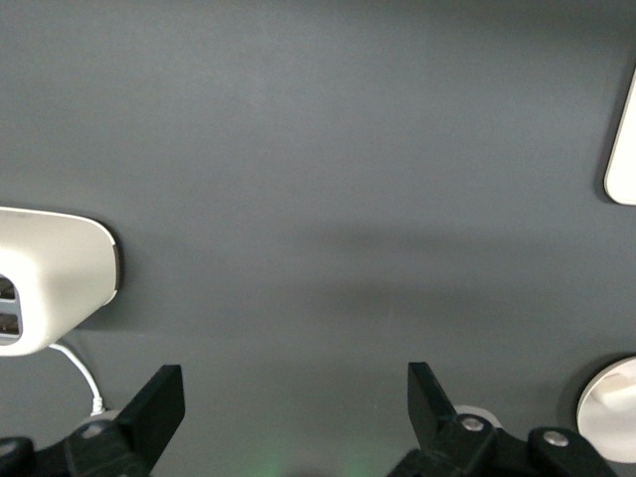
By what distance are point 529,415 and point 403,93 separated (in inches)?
21.81

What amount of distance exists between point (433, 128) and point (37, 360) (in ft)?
2.281

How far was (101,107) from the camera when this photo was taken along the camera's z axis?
0.502 metres

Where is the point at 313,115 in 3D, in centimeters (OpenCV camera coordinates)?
(-1.0, -16.7, 50.5)

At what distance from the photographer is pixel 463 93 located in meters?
0.497

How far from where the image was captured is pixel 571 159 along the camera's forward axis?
0.520 metres

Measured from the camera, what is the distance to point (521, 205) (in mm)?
538

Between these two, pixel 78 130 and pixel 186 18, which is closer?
pixel 186 18

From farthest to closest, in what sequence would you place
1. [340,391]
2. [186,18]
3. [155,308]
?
[340,391] > [155,308] > [186,18]

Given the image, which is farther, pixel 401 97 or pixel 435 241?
pixel 435 241

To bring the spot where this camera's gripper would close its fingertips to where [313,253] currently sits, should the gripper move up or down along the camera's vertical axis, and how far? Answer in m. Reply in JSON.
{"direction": "up", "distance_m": 0.046}

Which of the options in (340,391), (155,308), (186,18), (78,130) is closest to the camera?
(186,18)

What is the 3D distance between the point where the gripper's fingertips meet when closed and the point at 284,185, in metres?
0.394

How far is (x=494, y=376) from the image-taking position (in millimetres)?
613

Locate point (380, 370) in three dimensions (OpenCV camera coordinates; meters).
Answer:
(0.094, 0.202, 0.610)

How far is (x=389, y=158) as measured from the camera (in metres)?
0.520

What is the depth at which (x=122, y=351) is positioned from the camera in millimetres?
601

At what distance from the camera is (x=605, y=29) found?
1.565 feet

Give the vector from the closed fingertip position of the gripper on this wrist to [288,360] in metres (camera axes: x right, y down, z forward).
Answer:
(-0.041, 0.122, 0.441)

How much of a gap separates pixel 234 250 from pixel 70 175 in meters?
0.245

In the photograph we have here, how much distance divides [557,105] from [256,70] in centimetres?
39.5

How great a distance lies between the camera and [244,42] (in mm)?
481

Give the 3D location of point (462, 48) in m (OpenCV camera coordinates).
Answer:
(0.179, -0.246, 0.482)

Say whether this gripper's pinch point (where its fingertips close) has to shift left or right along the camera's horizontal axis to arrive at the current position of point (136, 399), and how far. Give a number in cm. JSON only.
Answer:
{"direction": "left", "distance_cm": 5.0}

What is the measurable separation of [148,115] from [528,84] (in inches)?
19.57

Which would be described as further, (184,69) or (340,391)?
(340,391)

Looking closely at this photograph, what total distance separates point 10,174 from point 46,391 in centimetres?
35.0
